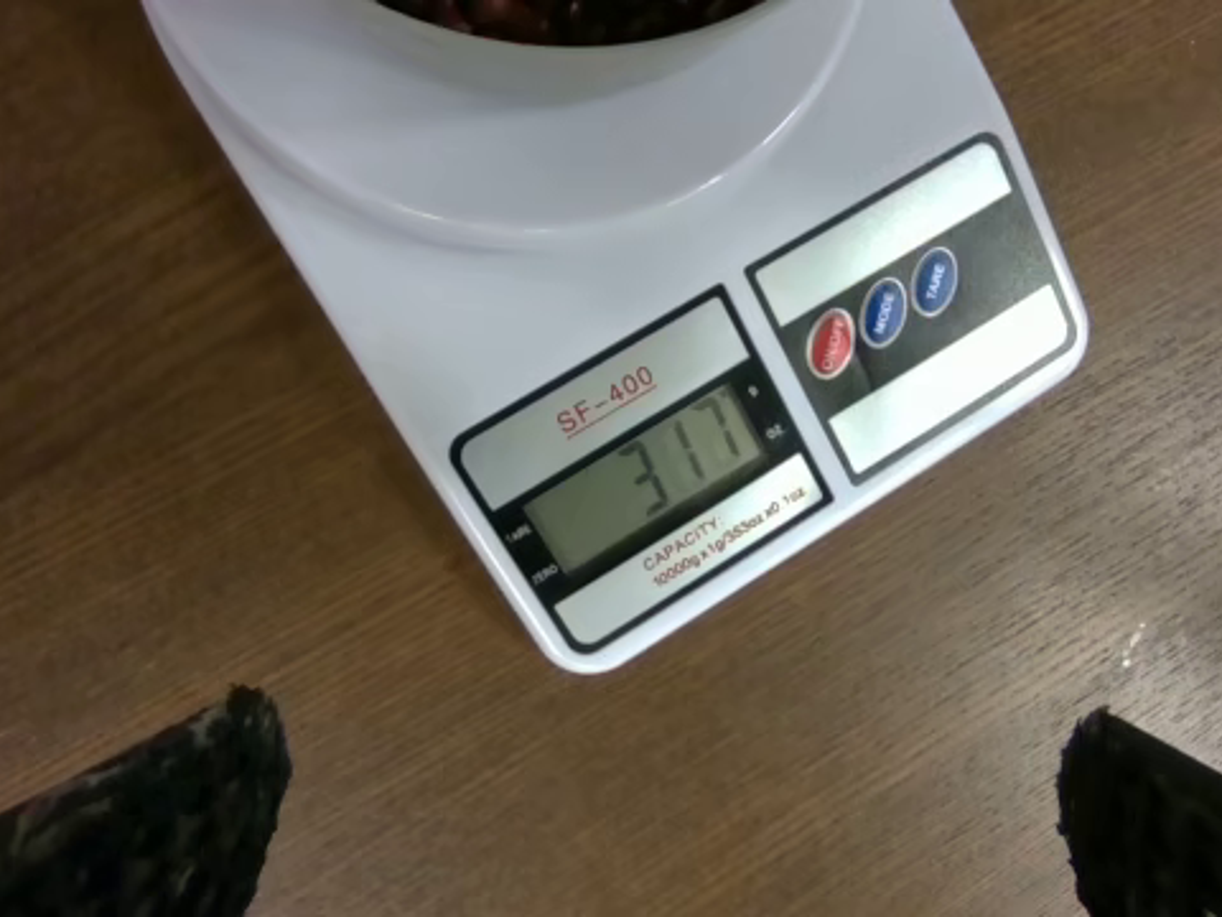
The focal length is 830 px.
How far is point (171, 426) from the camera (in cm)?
17.9
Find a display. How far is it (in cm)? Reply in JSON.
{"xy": [696, 447], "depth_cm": 18.1}
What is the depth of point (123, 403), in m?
0.177
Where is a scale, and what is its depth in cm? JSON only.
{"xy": [696, 291], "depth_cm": 17.6}
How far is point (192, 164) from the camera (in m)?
0.179
